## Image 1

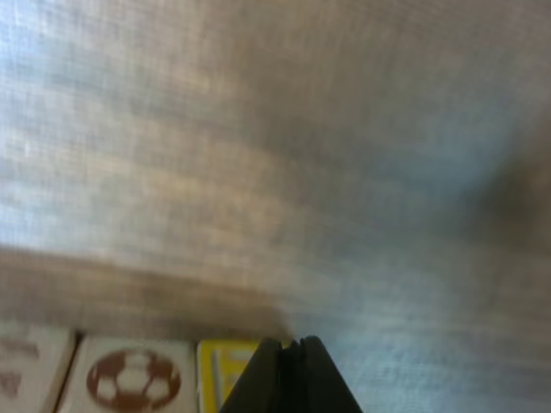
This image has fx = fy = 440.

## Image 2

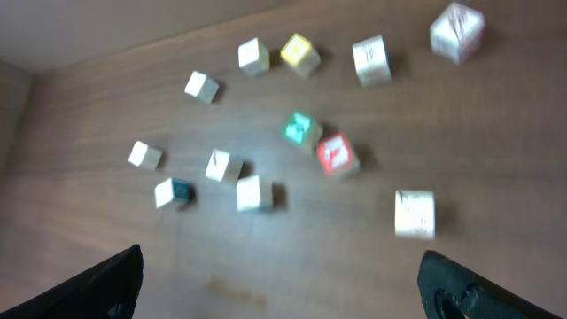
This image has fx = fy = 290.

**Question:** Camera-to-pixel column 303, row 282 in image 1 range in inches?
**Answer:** about 4.8 inches

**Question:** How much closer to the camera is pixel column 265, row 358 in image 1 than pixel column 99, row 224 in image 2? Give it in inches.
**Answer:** 15.4 inches

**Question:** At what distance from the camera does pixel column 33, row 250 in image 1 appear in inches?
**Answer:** about 4.1 inches

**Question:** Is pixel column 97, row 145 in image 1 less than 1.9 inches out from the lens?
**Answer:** no

